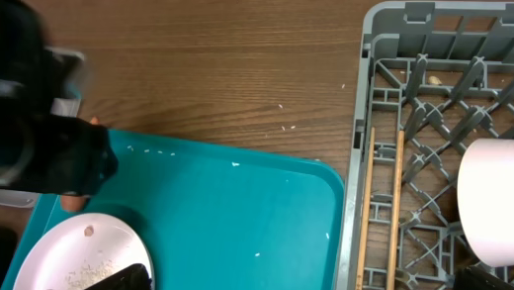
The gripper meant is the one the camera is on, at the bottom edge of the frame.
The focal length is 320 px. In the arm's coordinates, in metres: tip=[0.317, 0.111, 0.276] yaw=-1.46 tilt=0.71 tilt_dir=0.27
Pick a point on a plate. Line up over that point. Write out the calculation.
Plate: pixel (91, 245)
Going straight down, the gripper lands at: (332, 264)
Error right in the image ~ -0.316 m
Error up in the image ~ 0.015 m
Image right, in the arm's axes = (cos(yaw), sin(yaw)) = (cos(-1.46), sin(-1.46)) = (0.111, -0.994)
Image up, in the arm's axes = (-sin(yaw), cos(yaw)) = (0.994, 0.111)
Move = error right * image right + error up * image up = -0.316 * (0.111, -0.994) + 0.015 * (0.994, 0.111) = (-0.020, 0.316) m
Target = tip + move = (0.317, 0.111) + (-0.020, 0.316) = (0.297, 0.427) m
Length of the move = sqrt((-0.020)**2 + 0.316**2) = 0.317 m
Lined up before the move (within 0.02 m)? 0.317 >= 0.02, so no
